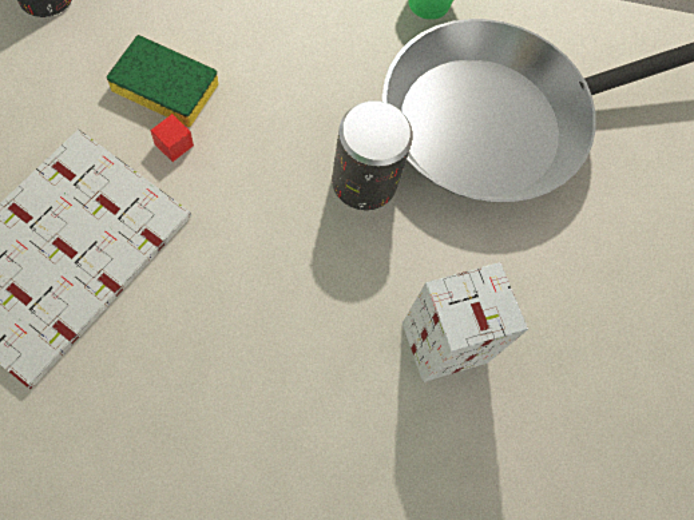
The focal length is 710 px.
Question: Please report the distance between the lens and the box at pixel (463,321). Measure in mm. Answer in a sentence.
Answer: The photo places the box at pixel (463,321) at a depth of 616 mm.

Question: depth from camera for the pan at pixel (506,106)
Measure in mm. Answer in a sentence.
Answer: The z-distance from the camera to the pan at pixel (506,106) is 851 mm.

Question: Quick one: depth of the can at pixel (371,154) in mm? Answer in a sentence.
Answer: Seen from the camera, the can at pixel (371,154) lies at a depth of 689 mm.

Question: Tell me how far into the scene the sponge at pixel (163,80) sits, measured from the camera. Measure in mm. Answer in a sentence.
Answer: From the lens, the sponge at pixel (163,80) is about 795 mm away.

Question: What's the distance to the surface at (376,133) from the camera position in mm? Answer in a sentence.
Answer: The z-distance from the camera to the surface at (376,133) is 698 mm.

